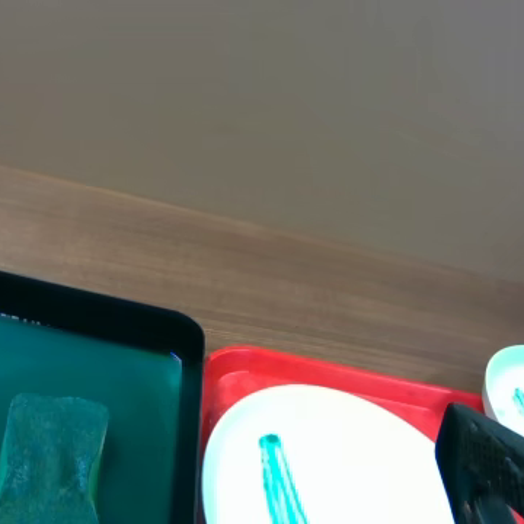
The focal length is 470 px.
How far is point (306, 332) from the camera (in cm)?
44.4
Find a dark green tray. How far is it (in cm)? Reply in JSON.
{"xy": [3, 335], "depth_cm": 33.4}
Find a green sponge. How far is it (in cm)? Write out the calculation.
Position in the image: (54, 431)
Edges: (1, 457), (98, 467)
Apparent size = √((98 - 1)² + (467 - 457)²) = 98 px
Physical size ≈ 4.8 cm
Depth = focal length · physical size / apparent size = 470 · 4.8 / 98 = 23.0 cm
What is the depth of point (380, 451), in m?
0.327
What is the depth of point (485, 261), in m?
0.664
